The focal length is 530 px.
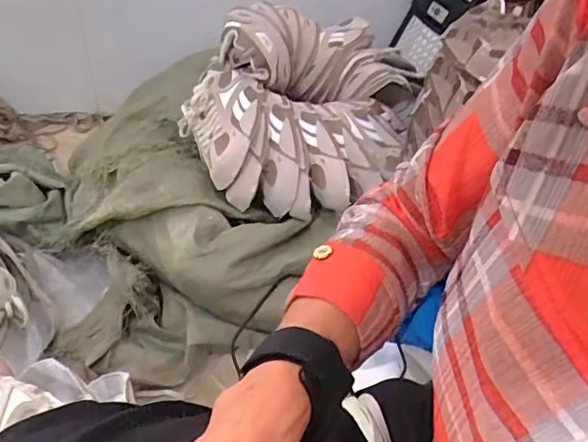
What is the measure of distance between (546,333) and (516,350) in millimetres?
13

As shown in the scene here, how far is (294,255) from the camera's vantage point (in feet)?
2.700

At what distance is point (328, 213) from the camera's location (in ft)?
2.832

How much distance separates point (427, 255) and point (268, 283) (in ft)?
1.542

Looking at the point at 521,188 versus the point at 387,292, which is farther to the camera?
the point at 387,292

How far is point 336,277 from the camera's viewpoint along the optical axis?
326 millimetres

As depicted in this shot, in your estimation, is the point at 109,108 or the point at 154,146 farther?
the point at 109,108

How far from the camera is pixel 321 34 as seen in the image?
1.038m

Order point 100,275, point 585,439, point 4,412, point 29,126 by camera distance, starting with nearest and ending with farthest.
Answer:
point 585,439 < point 4,412 < point 100,275 < point 29,126

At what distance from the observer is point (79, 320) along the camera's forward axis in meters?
0.872

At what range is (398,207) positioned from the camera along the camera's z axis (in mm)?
357

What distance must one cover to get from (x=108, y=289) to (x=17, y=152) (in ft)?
1.541

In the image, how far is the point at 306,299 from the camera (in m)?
0.320

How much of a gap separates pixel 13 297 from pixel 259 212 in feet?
1.354

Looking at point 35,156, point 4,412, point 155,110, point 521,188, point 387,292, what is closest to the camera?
point 521,188

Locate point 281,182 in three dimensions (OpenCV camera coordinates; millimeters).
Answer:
(-20, -60, 839)

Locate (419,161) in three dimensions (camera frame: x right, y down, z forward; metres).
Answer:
(0.081, -0.038, 0.347)

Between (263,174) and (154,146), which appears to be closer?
(263,174)

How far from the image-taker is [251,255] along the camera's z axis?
0.793 meters

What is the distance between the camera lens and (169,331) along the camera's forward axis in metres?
0.863

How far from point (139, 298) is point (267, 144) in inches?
12.86

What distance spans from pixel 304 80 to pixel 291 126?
16.1 cm

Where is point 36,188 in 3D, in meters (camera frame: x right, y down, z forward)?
(-0.466, -0.059, 0.942)
